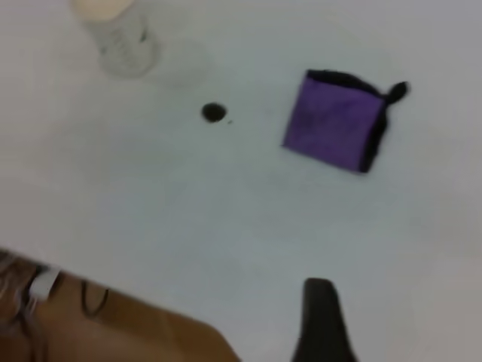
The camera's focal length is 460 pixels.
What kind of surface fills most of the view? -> It is a smooth, white tabletop.
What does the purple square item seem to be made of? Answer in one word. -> Fabric
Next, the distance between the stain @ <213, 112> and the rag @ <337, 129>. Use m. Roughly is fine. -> 0.16 meters
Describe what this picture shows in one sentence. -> A purple and black square item lies on a pale surface near a small dark round spot and a whitish cup-like object, with cables at the lower left and a dark blurry shape at the bottom.
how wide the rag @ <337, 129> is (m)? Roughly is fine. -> 0.11 meters
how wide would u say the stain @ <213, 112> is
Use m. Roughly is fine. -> 0.03 meters
